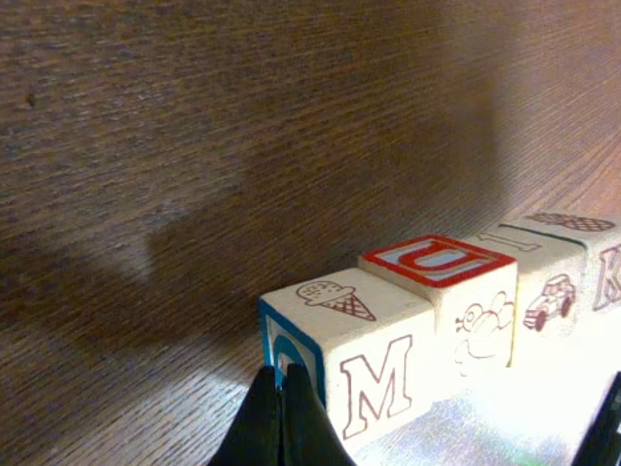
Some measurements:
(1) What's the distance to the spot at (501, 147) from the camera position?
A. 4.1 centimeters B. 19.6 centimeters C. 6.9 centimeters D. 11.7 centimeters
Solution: B
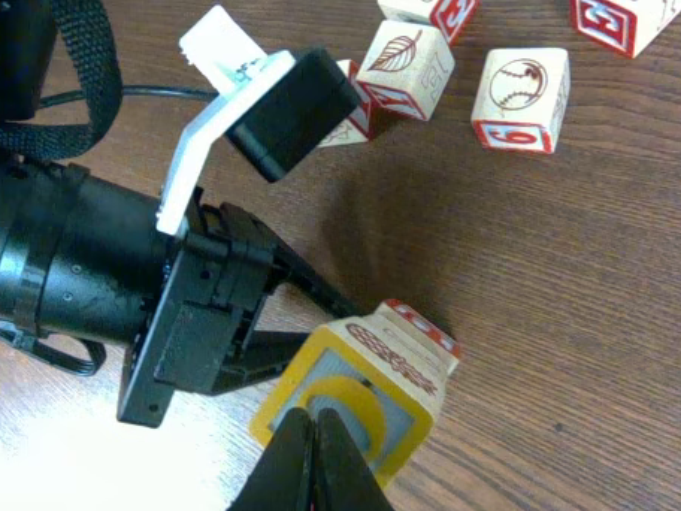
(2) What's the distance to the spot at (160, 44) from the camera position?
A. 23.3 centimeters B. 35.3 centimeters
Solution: B
